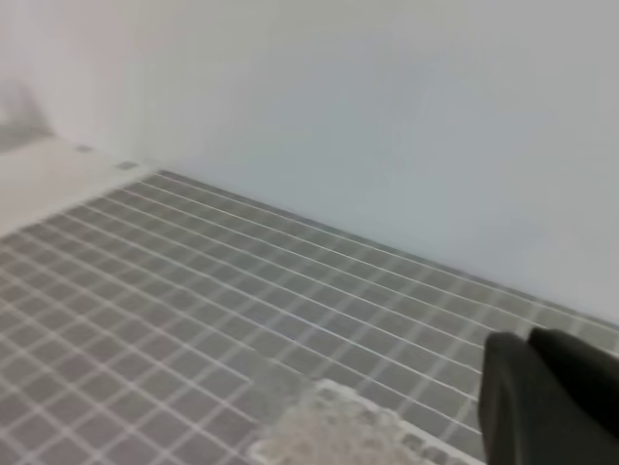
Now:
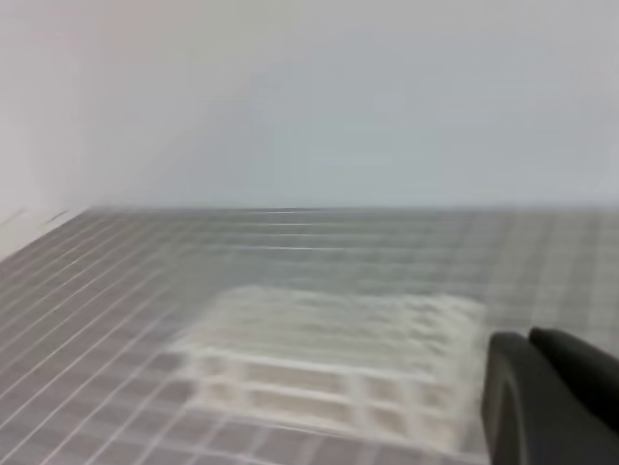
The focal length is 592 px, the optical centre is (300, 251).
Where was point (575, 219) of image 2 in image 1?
out of view
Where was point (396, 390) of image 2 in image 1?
out of view
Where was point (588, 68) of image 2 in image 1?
out of view
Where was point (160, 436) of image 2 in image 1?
out of view
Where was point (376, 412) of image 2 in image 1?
out of view
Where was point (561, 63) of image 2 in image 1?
out of view
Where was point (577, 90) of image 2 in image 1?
out of view
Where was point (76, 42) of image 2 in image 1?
out of view
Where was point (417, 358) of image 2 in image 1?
out of view
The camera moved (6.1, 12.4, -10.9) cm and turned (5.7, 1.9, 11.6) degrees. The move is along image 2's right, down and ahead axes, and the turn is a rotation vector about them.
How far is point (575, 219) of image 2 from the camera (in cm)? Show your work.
Same point in image 1: out of view, so can't triangulate
Estimated depth ≈ 75.4 cm
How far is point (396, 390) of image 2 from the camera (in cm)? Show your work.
Same point in image 1: out of view, so can't triangulate
Estimated depth ≈ 43.3 cm
